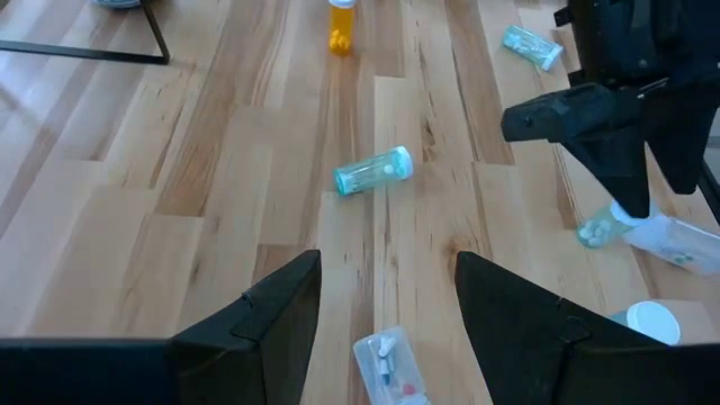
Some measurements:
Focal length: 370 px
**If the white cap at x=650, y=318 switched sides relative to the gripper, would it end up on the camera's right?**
no

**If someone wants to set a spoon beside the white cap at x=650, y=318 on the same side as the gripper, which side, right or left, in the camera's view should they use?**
left

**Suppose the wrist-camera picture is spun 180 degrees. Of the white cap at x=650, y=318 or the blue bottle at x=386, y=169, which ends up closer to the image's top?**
the white cap

